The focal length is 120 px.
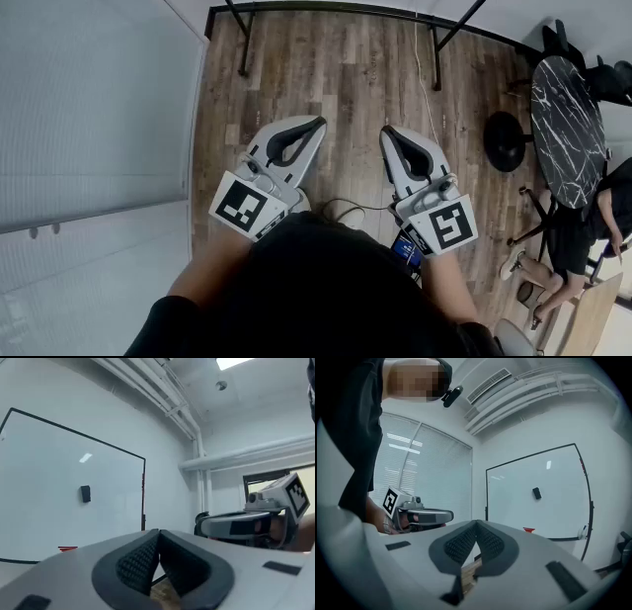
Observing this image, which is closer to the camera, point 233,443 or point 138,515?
point 138,515

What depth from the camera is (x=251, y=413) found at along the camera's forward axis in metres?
1.88

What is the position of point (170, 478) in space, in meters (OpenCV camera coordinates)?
(0.237, -0.099, 2.152)

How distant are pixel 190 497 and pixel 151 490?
1318 millimetres

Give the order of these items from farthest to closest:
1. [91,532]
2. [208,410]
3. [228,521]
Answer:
[208,410] > [91,532] > [228,521]

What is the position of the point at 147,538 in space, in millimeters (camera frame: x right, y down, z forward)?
(-8, 45, 93)

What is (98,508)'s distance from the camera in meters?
0.84

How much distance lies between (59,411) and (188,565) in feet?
4.84

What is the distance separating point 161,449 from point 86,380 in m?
1.57

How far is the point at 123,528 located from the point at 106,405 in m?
1.47

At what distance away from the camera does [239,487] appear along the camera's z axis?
208.1cm

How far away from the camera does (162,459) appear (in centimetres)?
204.4

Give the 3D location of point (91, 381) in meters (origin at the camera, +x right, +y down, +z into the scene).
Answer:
(-0.876, -1.306, 1.066)

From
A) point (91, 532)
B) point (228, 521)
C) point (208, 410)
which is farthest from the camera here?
point (208, 410)

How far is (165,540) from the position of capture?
9.8cm

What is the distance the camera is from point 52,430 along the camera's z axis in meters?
0.60

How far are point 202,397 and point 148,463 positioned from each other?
1.91m

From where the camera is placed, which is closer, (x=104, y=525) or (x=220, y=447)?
(x=104, y=525)

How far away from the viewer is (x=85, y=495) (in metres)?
0.74

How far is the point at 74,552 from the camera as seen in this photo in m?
0.07

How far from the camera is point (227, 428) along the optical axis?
217.1 cm

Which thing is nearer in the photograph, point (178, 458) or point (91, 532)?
point (91, 532)

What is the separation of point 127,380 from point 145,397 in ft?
2.34
